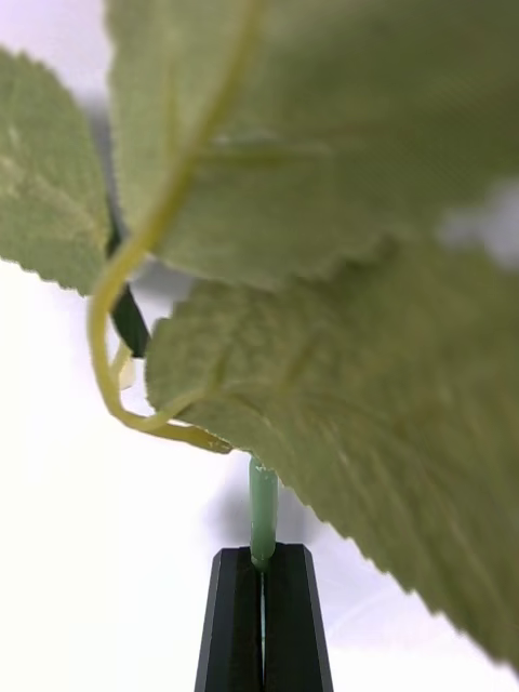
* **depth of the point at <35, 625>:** 5.7 inches.
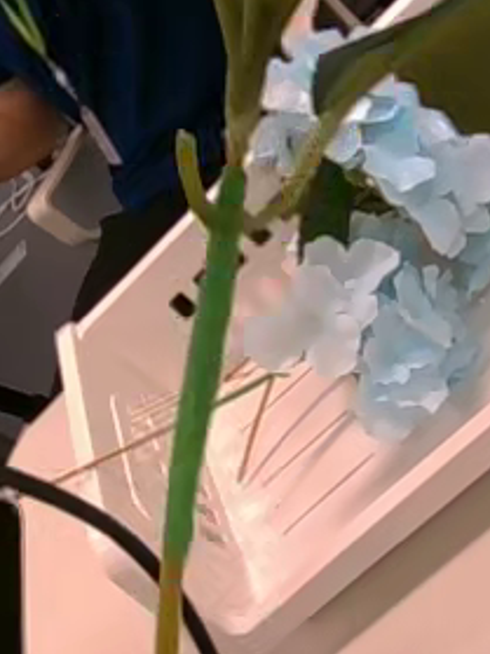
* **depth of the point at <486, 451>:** 17.9 inches.
